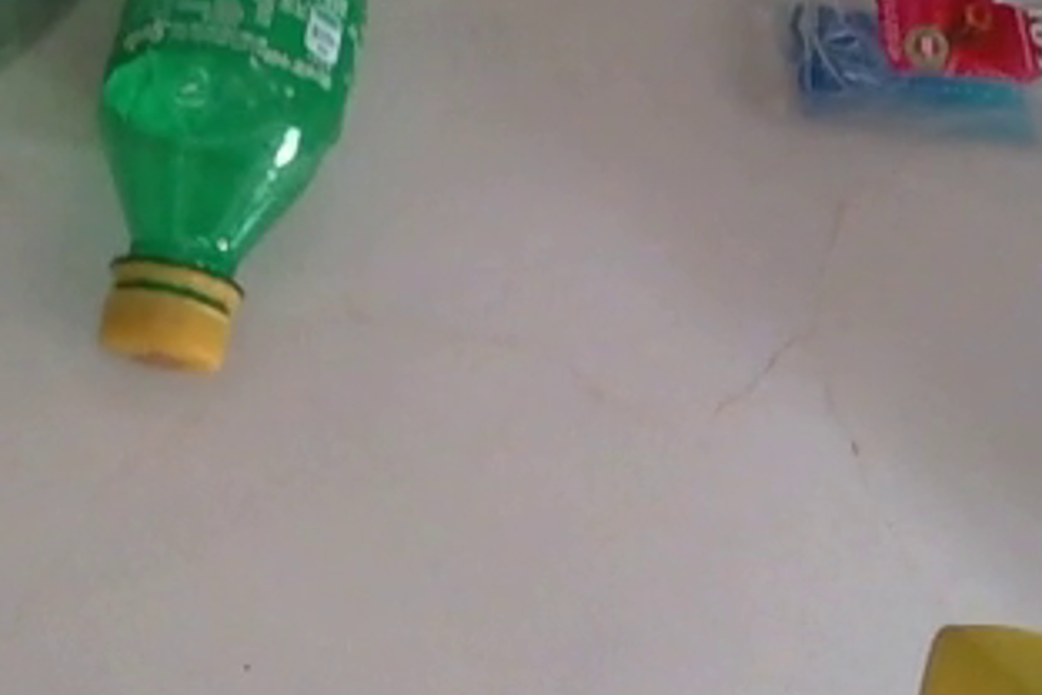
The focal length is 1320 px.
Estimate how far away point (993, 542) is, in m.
0.381
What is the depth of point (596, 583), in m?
0.345
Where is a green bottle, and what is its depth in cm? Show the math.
Location: (235, 51)
Opposite edges: (122, 28), (350, 92)
Size in the image = √((350 − 122)² + (92 − 28)²) = 237 px
Actual size ≈ 5.7 cm
Distance from the camera = focal length × actual size ÷ size in the image = 1320 × 5.7 ÷ 237 = 31.7 cm
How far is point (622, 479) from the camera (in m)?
0.357
